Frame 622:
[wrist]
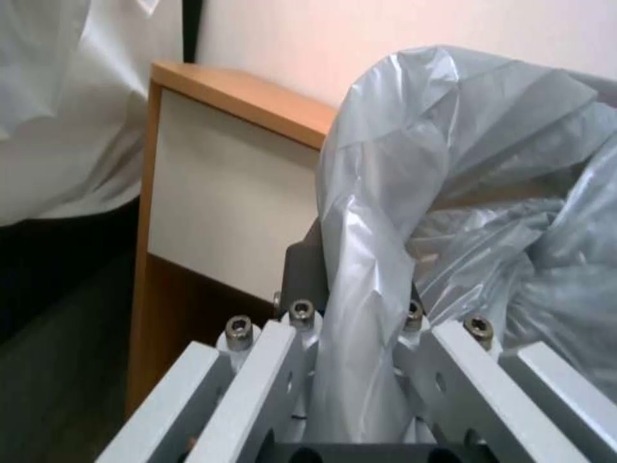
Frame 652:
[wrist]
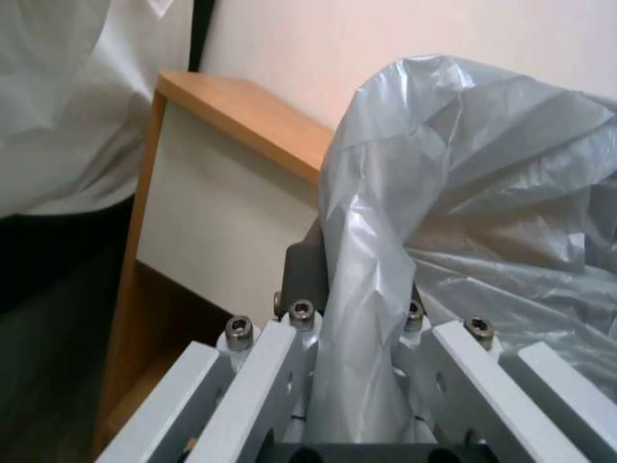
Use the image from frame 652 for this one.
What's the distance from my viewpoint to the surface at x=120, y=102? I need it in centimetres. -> 34.5
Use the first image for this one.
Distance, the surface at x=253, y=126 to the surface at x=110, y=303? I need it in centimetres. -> 42.4
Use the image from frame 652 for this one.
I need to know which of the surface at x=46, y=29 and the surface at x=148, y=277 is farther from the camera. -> surface at x=148, y=277
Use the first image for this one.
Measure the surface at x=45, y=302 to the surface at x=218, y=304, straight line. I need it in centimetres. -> 34.1
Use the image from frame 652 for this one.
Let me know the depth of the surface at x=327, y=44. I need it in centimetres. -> 59.0
